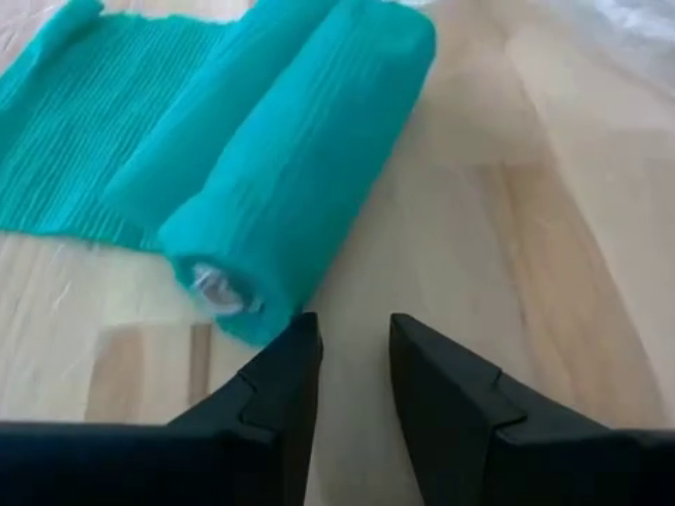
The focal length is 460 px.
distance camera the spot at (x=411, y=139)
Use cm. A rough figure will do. About 15 centimeters.
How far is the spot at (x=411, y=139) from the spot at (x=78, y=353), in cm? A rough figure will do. About 11 centimeters.
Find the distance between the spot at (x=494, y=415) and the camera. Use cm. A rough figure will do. About 6 centimeters.
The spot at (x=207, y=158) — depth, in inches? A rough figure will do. About 4 inches.
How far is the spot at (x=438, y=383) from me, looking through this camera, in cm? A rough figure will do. About 8 centimeters.
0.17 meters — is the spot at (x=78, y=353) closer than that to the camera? Yep.
